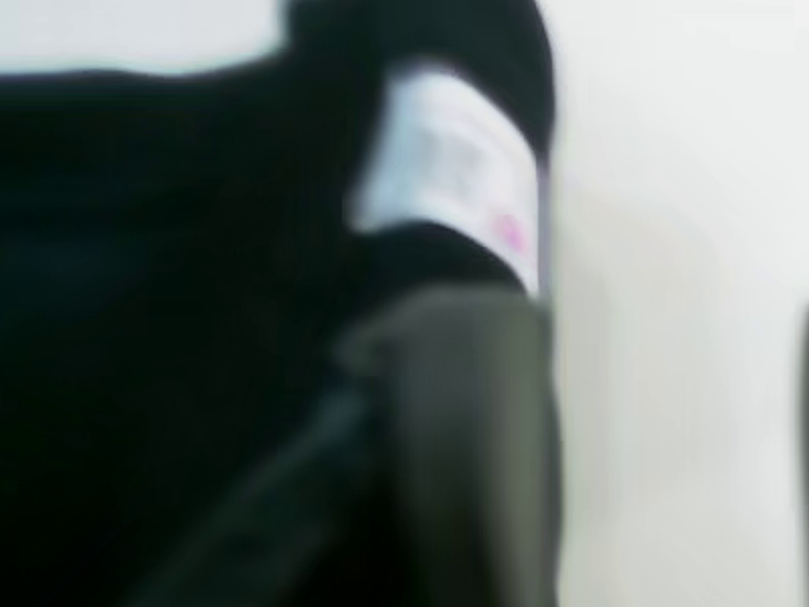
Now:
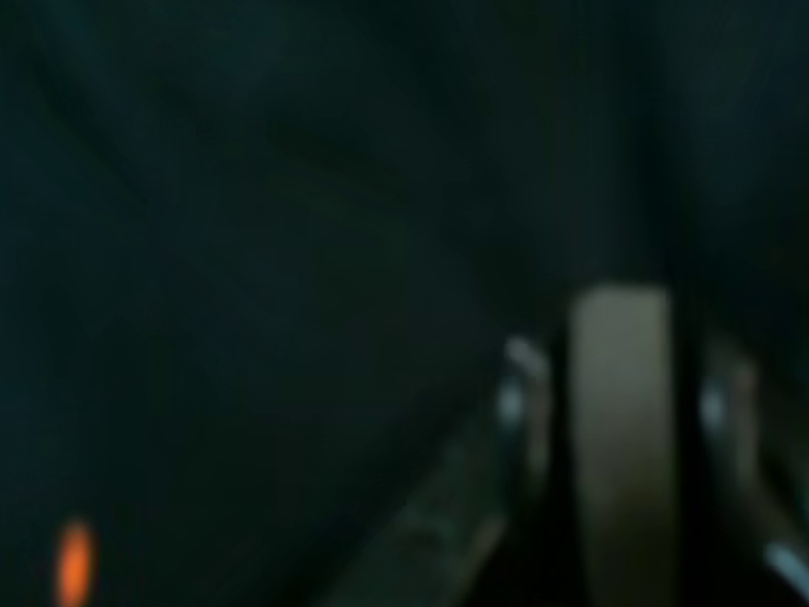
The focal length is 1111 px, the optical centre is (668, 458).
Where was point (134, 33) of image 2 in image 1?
out of view
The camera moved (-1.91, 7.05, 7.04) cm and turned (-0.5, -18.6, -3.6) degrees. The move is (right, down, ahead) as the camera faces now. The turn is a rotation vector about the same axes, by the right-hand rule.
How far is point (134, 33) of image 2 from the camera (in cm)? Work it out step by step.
Same point in image 1: out of view, so can't triangulate
Depth by eye ≈ 15.8 cm
